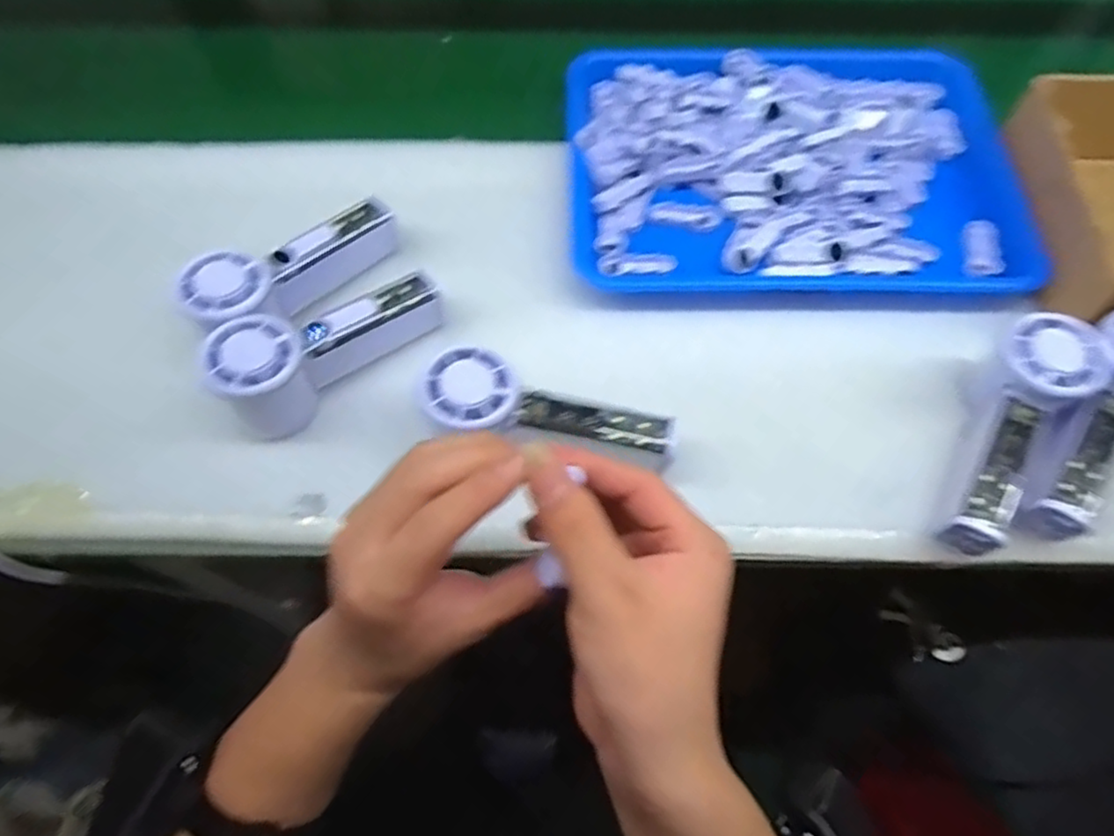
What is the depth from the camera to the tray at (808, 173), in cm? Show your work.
Edge pixels: (568, 195), (1025, 195)
Physical size across the line of sight ≈ 36.0 cm
Size in pixels = 1025 - 568 = 457 px
Focal length ≈ 670 px
Depth = focal length * physical size / size in pixels = 670 * 36.0 / 457 = 52.8 cm
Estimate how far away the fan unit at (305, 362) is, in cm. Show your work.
Edge pixels: (205, 379), (443, 318)
Physical size across the line of sight ≈ 16.0 cm
Size in pixels = sqrt((443 - 205)^2 + (379 - 318)^2) = 246 px
Depth = focal length * physical size / size in pixels = 670 * 16.0 / 246 = 43.6 cm
